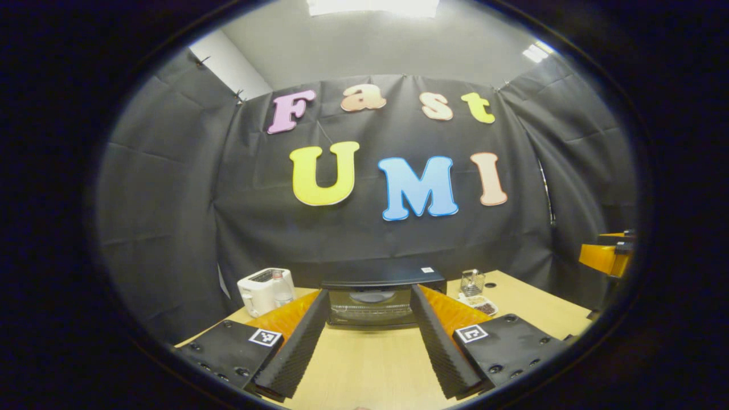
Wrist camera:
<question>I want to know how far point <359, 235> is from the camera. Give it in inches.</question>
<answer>32.7</answer>
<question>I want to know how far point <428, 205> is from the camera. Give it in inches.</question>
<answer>32.9</answer>
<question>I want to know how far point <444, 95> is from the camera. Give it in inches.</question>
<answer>35.6</answer>
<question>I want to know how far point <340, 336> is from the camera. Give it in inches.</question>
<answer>16.5</answer>
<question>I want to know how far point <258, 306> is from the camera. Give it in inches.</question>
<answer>18.8</answer>
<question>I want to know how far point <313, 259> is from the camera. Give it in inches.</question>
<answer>32.6</answer>
